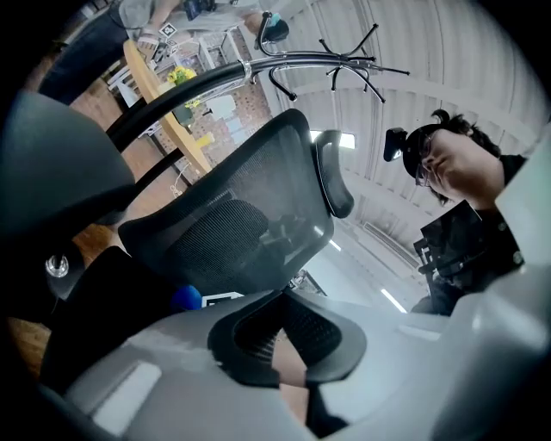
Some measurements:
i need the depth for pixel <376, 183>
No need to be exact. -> 1.8 m
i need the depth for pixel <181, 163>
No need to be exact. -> 1.8 m
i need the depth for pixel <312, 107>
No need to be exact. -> 1.8 m
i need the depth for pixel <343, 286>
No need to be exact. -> 3.2 m
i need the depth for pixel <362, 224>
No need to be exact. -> 2.6 m
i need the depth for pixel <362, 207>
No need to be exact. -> 2.4 m
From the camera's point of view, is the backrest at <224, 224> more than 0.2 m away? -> Yes
